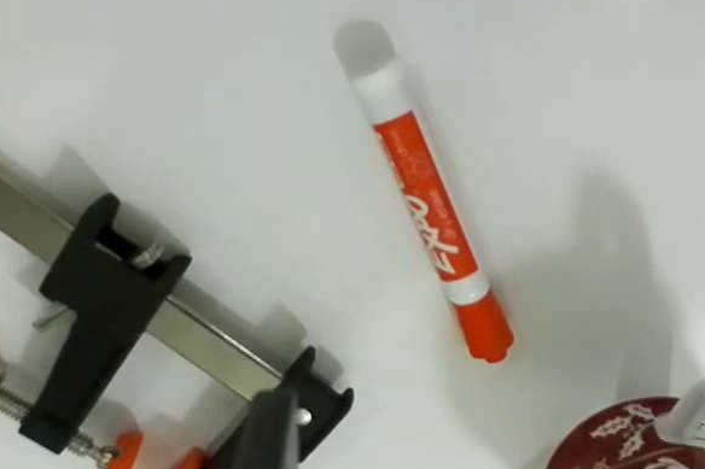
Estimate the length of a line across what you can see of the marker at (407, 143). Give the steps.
Physical size ≈ 13.6 cm
Edges: (353, 21), (503, 358)
Apparent size = √((503 − 353)² + (358 − 21)²) = 369 px
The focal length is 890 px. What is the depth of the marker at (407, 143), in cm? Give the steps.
Depth = focal length × physical size ÷ apparent size = 890 × 13.6 ÷ 369 = 32.8 cm
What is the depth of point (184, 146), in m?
0.321
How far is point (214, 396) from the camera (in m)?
0.366
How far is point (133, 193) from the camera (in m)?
0.329
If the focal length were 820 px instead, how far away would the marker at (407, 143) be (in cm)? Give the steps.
Depth = focal length × physical size ÷ apparent size = 820 × 13.6 ÷ 369 = 30.2 cm
